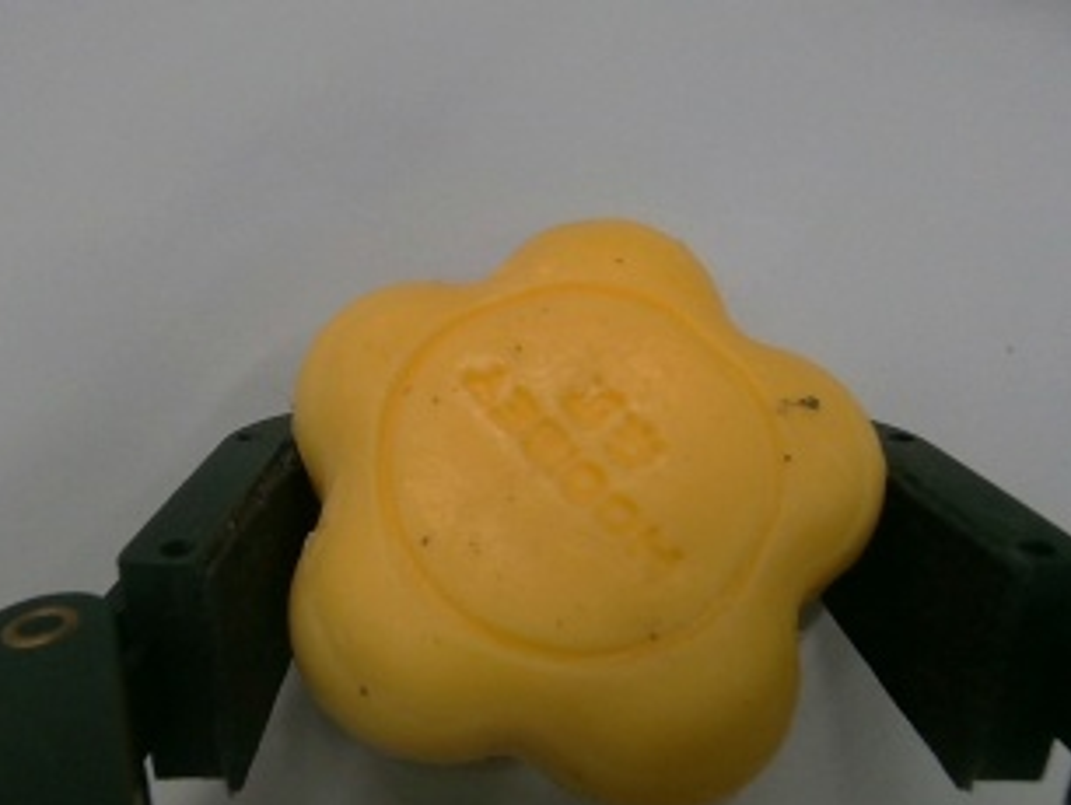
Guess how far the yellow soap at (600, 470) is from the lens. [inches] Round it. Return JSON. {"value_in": 3}
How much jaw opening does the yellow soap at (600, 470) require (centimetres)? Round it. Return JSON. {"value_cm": 5}
